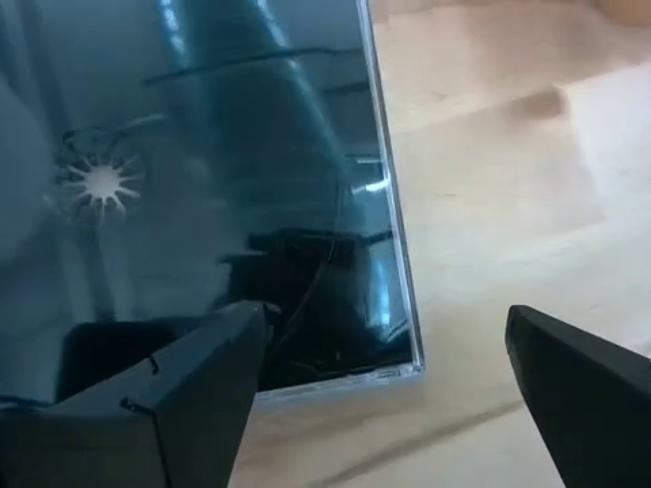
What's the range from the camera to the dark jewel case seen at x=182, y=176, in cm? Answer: 11.9
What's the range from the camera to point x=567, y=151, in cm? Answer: 11.9
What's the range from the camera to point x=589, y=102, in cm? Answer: 12.1
